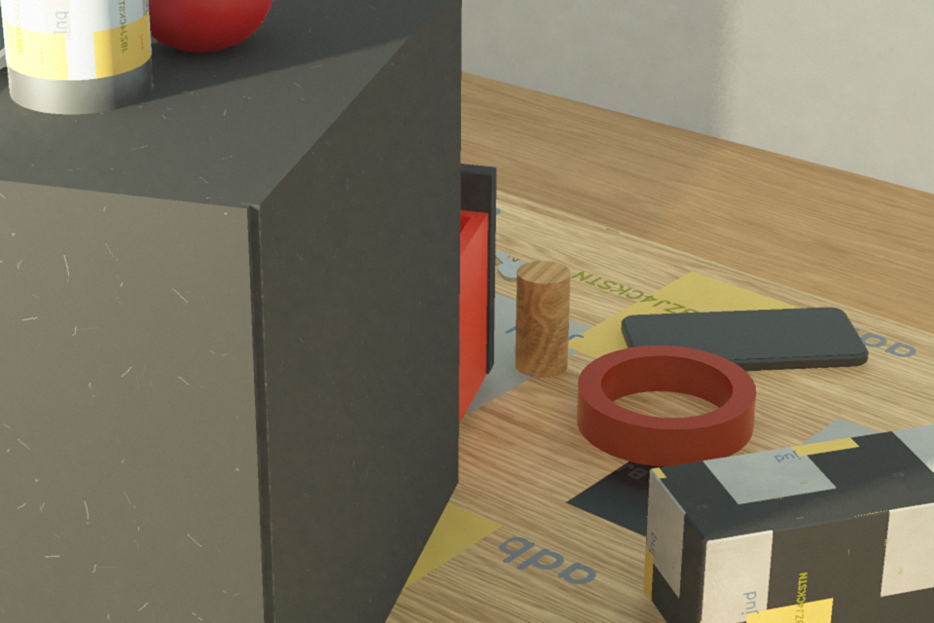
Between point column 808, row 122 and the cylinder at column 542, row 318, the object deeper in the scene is point column 808, row 122.
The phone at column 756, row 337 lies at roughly 1.32 metres from the camera.
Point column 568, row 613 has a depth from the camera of 1.06 metres.
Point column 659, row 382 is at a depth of 1.27 metres.
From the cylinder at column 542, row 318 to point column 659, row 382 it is 0.08 metres.
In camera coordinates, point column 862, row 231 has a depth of 3.83 metres.
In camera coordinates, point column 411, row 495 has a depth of 1.08 metres.
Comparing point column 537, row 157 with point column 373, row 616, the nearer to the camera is point column 373, row 616.
